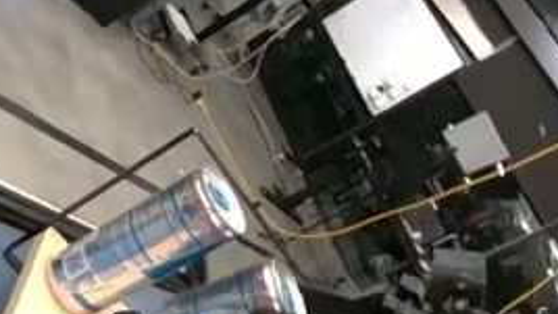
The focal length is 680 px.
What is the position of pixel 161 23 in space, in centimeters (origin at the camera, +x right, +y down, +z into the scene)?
(-63.6, -70.4, 365.6)

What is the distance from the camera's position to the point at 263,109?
400.7 cm

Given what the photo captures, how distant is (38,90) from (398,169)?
1.988 metres

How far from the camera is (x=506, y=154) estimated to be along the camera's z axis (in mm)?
3485

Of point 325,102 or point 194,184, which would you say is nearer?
point 194,184

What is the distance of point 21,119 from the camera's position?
6.993ft

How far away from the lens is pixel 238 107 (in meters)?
3.968

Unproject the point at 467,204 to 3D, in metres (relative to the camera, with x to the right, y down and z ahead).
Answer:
(0.925, 0.247, 3.485)

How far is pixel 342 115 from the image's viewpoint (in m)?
3.791

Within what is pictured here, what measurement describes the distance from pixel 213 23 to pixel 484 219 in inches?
68.36

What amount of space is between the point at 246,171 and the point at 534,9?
1704 millimetres

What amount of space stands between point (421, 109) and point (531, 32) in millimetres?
667

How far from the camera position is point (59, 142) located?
2.292m

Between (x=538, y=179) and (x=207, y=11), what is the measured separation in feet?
6.237

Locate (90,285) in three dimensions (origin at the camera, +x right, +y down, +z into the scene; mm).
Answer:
(-126, 86, 436)

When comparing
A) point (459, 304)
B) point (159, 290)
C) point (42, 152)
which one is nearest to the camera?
point (459, 304)

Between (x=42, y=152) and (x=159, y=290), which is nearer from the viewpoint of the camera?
(x=159, y=290)

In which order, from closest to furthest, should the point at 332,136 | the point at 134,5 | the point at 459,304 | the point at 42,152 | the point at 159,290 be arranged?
1. the point at 459,304
2. the point at 159,290
3. the point at 42,152
4. the point at 134,5
5. the point at 332,136

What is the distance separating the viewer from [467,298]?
401mm

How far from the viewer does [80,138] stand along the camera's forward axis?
2.424 meters

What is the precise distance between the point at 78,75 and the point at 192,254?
2.468 metres

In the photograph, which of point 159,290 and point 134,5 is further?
point 134,5

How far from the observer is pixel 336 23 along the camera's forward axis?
3771 mm
